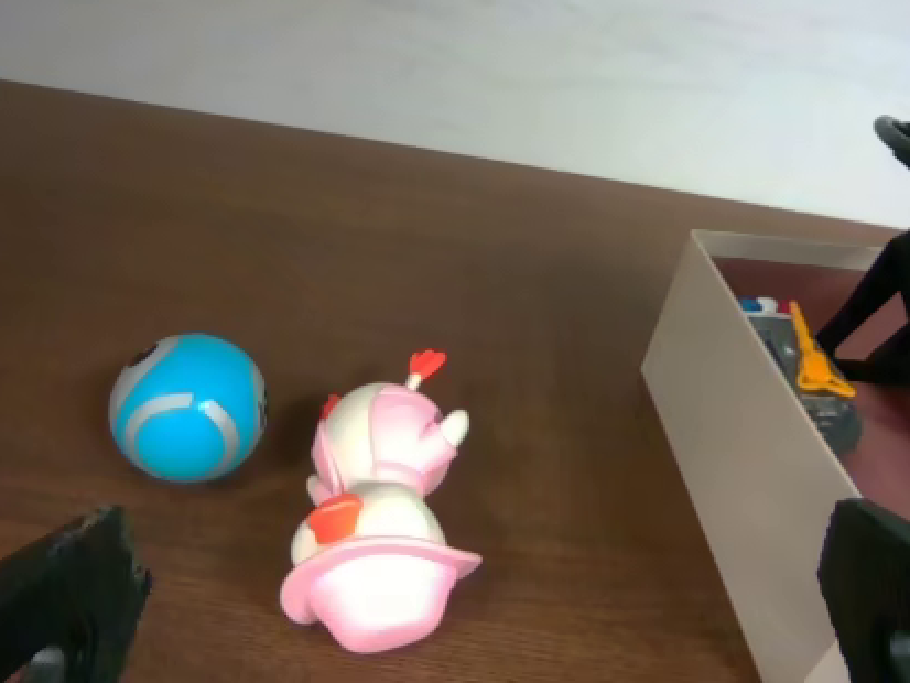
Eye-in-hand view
<question>In top-left-origin pixel coordinates, is the y of the blue ball toy at [190, 388] minus the y of the pink-and-white toy at [377, 571] positive or negative?</question>
<answer>Negative.</answer>
<question>When handing tools across in bottom-to-top image order, which of the pink-and-white toy at [377, 571] or the blue ball toy at [190, 388] passes over last?</question>
<answer>The blue ball toy.</answer>
<question>If this photo were rotated a quarter turn clockwise, would the pink-and-white toy at [377, 571] end up above or below the blue ball toy at [190, 388]?</question>
<answer>Below.</answer>
<question>In photo terms, if a rope tied to the blue ball toy at [190, 388] is pulled leftwards, does the blue ball toy at [190, 388] move toward the centre or away from the centre?</question>
<answer>Away from the centre.</answer>
